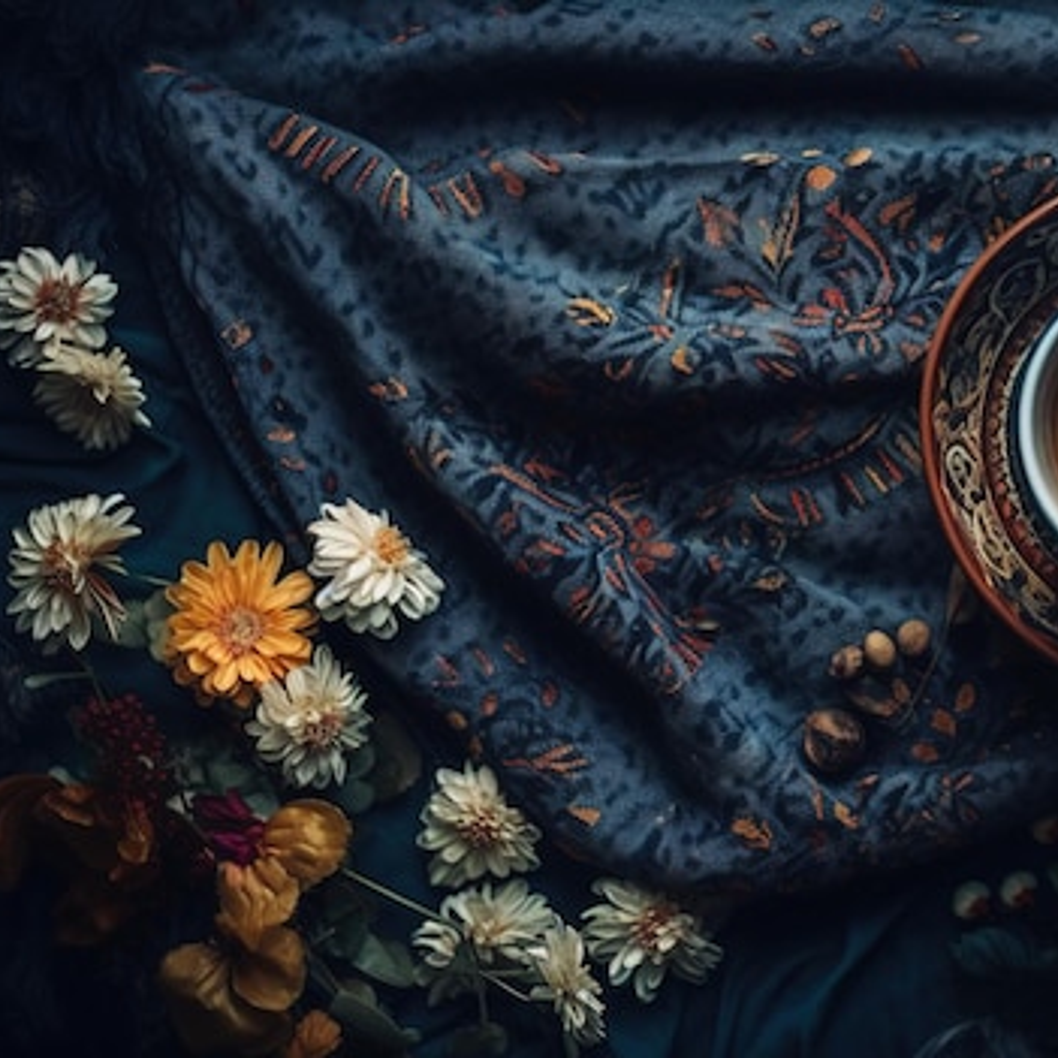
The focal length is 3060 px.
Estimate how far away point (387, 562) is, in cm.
86.8
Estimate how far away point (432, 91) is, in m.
0.892
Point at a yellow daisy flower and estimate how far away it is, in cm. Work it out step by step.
Position in the image: (239, 622)
Opposite edges: (200, 694), (278, 547)
Apparent size = √((278 - 200)² + (694 - 547)²) = 166 px
Physical size ≈ 4.7 cm
Distance = focal length · physical size / apparent size = 3060 · 4.7 / 166 = 86.6 cm
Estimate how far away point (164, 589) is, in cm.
88.1
